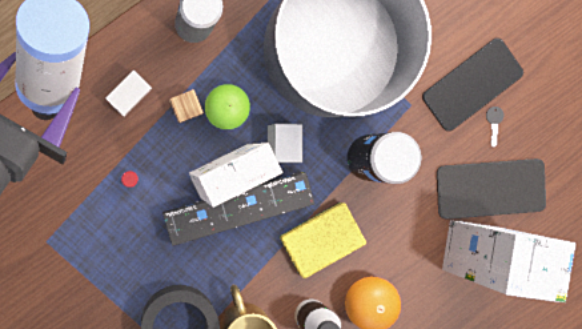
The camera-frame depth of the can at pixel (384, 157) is 998 millimeters.
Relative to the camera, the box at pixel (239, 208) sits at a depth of 1049 millimeters.
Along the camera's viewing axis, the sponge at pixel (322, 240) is 1083 millimeters out.
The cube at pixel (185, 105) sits 1035 millimeters from the camera.
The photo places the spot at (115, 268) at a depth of 1053 millimeters.
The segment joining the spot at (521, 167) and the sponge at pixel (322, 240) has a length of 311 millimeters.
